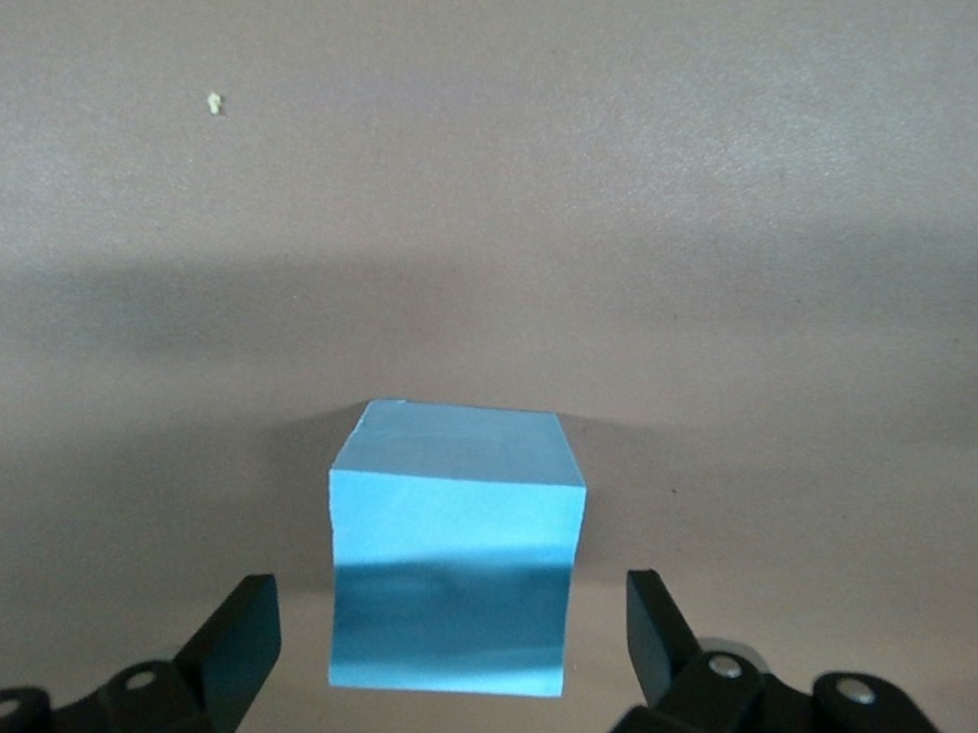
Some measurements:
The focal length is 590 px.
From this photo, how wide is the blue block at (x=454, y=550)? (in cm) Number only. 5.6
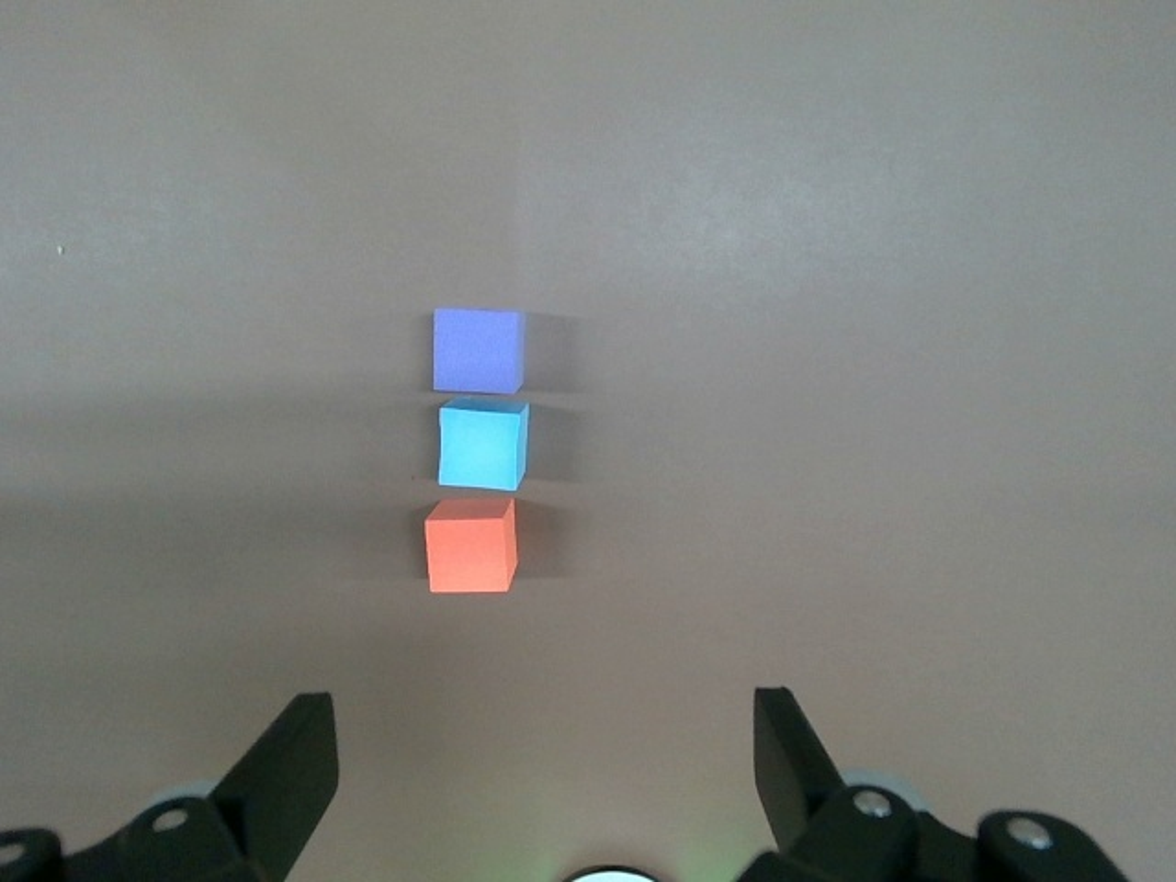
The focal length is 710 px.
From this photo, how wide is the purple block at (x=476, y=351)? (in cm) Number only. 6.8
